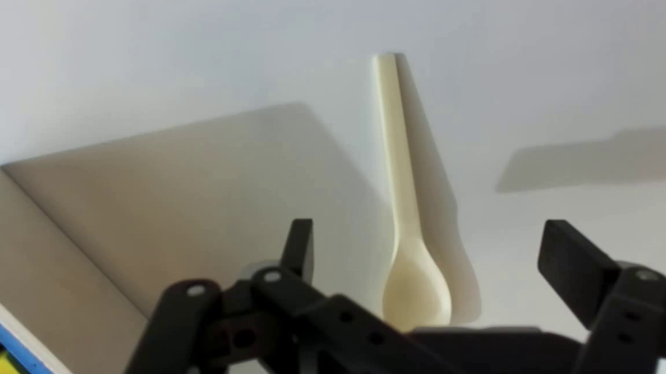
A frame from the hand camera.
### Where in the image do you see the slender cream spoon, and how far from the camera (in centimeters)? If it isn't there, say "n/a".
(x=400, y=163), 21 cm

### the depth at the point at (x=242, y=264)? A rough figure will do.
21 cm

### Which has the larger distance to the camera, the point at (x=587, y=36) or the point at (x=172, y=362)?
the point at (x=587, y=36)

